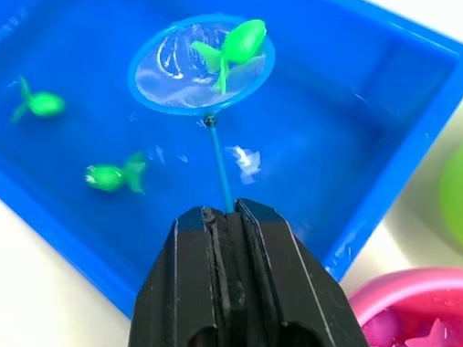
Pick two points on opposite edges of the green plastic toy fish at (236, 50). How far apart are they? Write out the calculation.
True size ≈ 3.5 cm
Edge pixels: (207, 68), (265, 34)
Size in pixels = sqrt((265 - 207)^2 + (68 - 34)^2) = 67 px
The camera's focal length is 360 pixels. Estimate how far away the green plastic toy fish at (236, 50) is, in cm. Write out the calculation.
Distance = focal length * true size / size in pixels = 360 * 3.5 / 67 = 18.8 cm
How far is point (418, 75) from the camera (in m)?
0.197
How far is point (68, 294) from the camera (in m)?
0.239
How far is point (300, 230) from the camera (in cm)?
21.8
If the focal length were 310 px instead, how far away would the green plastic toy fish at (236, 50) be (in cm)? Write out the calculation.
Distance = focal length * true size / size in pixels = 310 * 3.5 / 67 = 16.2 cm
